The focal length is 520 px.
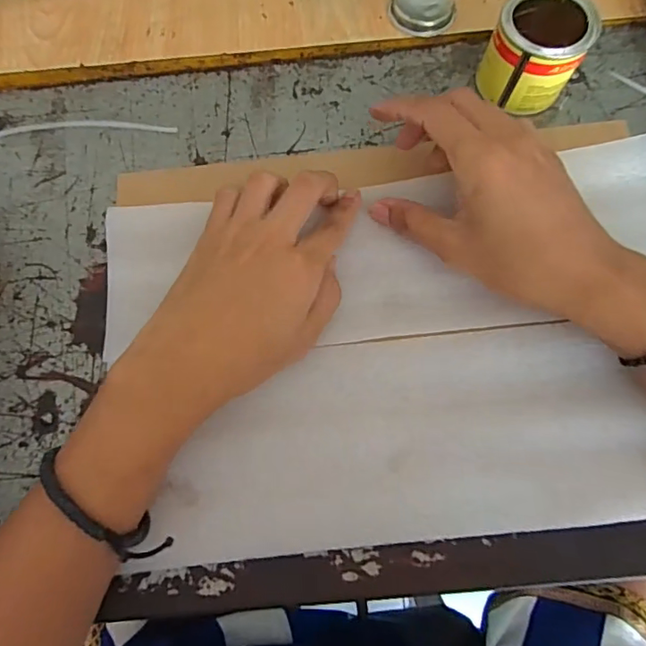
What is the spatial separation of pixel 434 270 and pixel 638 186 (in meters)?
0.132

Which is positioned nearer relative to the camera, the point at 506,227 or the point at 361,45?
the point at 506,227

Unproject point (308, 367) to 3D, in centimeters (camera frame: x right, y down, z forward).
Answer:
(-0.9, 2.3, 29.6)

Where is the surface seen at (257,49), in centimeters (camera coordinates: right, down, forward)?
(-4.9, -20.3, 35.8)

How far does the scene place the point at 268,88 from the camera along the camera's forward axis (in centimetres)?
35.6

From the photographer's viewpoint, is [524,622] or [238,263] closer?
[238,263]

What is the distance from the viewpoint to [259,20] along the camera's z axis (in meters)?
0.363

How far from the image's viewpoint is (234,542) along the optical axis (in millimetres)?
279

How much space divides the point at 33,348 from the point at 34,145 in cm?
14.9

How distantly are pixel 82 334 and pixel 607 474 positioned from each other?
30.3 cm

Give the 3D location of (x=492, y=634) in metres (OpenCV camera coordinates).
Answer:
(0.161, 0.298, 0.554)

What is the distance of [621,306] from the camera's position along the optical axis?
0.253 meters

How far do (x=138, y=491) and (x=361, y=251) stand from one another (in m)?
0.180

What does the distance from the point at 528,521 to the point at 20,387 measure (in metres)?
0.290

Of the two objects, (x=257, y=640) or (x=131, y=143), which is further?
(x=257, y=640)

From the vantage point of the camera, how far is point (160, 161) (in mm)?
340

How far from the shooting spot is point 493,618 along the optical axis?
22.44 inches

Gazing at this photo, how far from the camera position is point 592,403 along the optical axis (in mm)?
293

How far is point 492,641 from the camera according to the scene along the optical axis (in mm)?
550

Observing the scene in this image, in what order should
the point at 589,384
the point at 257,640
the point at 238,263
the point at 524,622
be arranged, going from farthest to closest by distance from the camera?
the point at 524,622, the point at 257,640, the point at 589,384, the point at 238,263

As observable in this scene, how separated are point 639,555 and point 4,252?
40.5 centimetres

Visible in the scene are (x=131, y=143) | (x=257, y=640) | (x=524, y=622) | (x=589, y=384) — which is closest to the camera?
(x=589, y=384)

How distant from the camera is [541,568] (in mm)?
289
